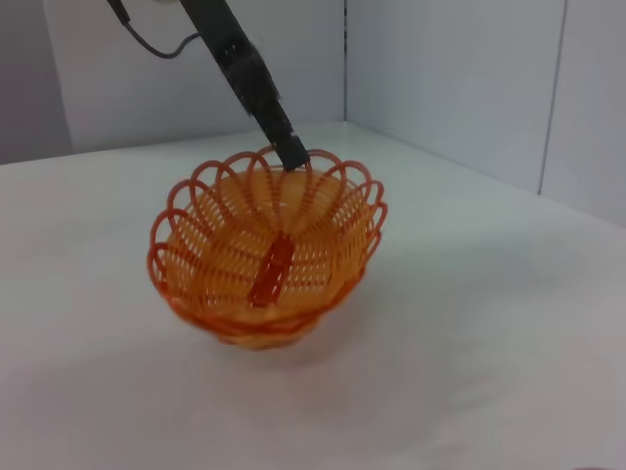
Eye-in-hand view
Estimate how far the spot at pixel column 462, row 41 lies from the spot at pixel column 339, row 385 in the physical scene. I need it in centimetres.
47.3 centimeters
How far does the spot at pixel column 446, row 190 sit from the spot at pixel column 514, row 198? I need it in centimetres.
6.9 centimeters
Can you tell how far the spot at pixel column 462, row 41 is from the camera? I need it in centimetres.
66.5 centimeters
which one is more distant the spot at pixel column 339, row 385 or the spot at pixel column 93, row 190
the spot at pixel column 93, row 190
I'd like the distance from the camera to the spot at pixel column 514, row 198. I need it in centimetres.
60.3 centimeters
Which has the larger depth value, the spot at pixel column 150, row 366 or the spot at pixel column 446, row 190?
the spot at pixel column 446, row 190
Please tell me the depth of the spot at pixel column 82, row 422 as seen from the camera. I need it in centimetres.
30.6 centimeters
